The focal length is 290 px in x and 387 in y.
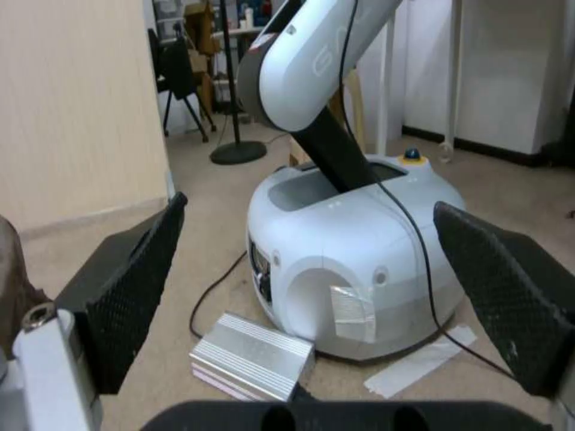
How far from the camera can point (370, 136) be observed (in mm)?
1981

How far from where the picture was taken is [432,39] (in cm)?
168.0

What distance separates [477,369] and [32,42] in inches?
67.22

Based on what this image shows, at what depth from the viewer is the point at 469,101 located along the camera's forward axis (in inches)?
62.08

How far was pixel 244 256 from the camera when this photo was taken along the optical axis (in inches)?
39.70

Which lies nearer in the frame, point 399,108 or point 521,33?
point 521,33

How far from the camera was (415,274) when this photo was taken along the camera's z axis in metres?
0.56

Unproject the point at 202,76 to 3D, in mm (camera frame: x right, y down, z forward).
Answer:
(-949, -1144, 3166)

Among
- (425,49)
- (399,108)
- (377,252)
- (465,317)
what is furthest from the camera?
(399,108)

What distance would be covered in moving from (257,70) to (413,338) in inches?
19.95

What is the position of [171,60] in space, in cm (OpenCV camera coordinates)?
(-86.3, -85.5, 211.3)

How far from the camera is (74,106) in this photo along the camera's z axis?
1.27 meters

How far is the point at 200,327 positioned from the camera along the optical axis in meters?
0.76

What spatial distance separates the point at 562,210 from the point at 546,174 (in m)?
0.33

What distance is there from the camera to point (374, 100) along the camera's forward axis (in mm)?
1907

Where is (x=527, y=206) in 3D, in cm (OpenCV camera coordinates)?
(90.9, -2.7, 110.0)

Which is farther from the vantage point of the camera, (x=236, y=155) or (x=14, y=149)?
(x=236, y=155)

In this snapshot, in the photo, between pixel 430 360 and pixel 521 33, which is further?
pixel 521 33

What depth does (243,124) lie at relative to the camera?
2829mm

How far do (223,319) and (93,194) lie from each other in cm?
106.6

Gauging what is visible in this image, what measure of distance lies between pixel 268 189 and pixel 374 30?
0.38m

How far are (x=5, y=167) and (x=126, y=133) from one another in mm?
486

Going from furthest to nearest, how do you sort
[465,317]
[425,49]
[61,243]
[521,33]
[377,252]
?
1. [425,49]
2. [521,33]
3. [61,243]
4. [465,317]
5. [377,252]
